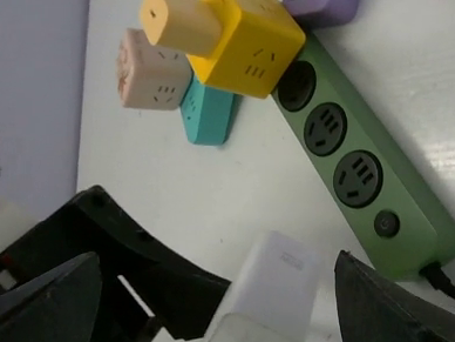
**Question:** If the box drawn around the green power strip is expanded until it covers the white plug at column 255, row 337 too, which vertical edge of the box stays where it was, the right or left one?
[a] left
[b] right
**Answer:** [b] right

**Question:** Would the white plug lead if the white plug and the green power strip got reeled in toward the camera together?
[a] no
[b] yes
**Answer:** [b] yes

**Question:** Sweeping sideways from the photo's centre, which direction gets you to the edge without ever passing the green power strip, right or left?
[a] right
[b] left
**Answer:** [b] left

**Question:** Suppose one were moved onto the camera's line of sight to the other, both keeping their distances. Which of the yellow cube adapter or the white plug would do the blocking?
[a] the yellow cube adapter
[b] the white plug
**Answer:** [b] the white plug

